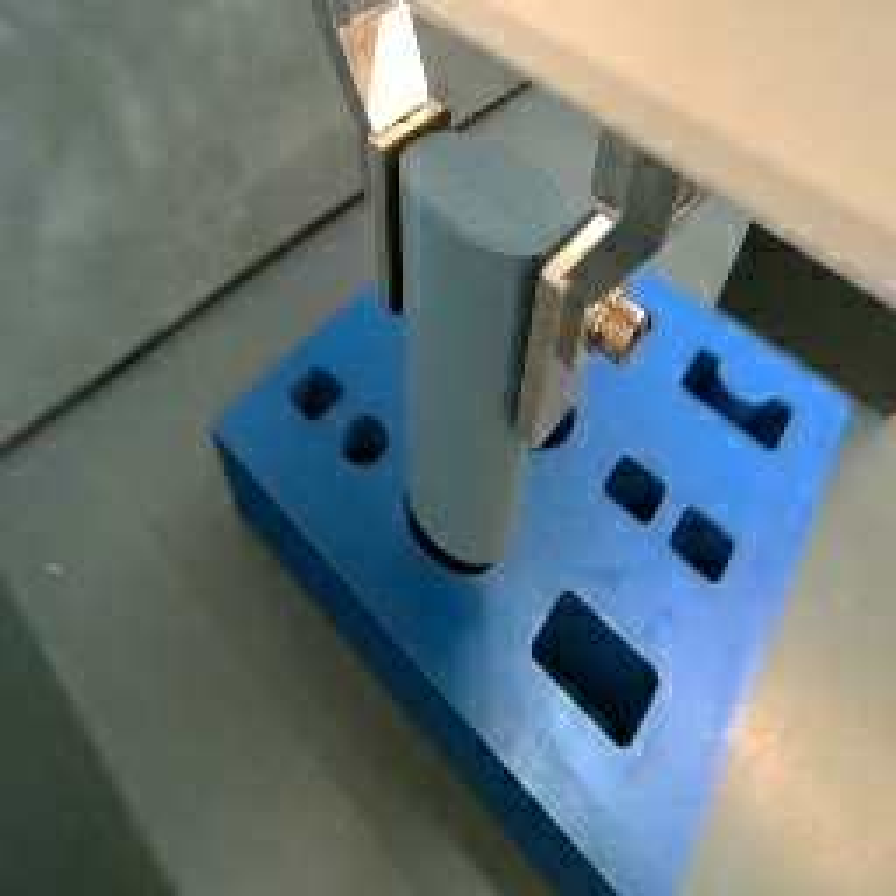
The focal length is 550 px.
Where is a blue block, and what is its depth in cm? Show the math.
Location: (589, 687)
Endpoints: (397, 693), (791, 362)
Size in pixels = sqrt((791 - 397)^2 + (693 - 362)^2) = 515 px
Actual size ≈ 24.5 cm
Distance = focal length * actual size / size in pixels = 550 * 24.5 / 515 = 26.2 cm
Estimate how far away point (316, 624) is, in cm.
26.4
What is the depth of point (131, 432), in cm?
31.5
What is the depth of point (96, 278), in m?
0.324
